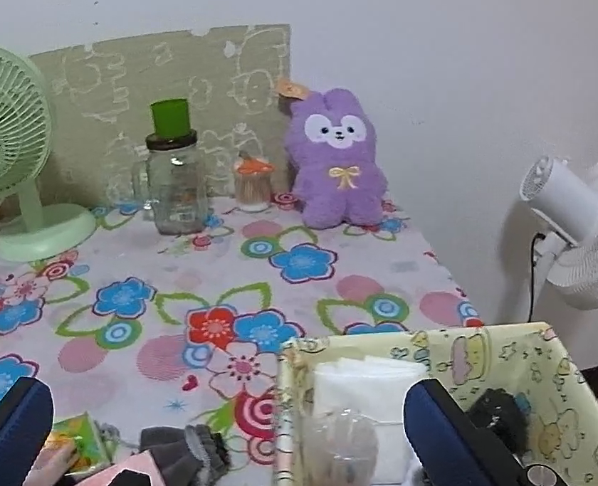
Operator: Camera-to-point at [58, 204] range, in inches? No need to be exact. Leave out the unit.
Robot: 28
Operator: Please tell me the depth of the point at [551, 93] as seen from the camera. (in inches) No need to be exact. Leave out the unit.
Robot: 29
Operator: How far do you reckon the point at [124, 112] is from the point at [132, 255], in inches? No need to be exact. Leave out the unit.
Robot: 10
